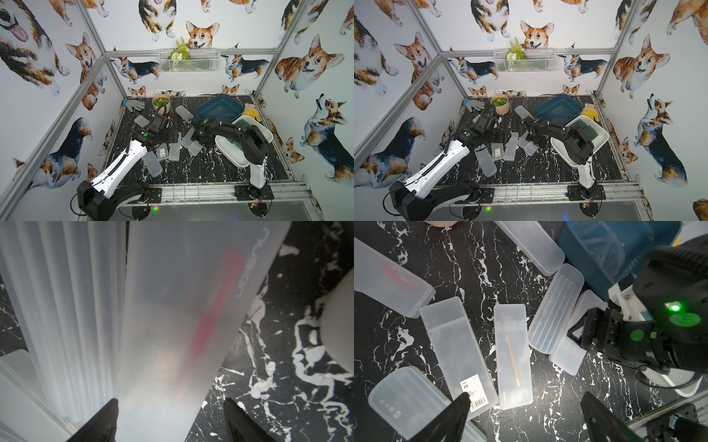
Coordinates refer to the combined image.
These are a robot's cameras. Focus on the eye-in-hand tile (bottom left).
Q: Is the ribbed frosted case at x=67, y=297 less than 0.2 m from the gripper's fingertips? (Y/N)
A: Y
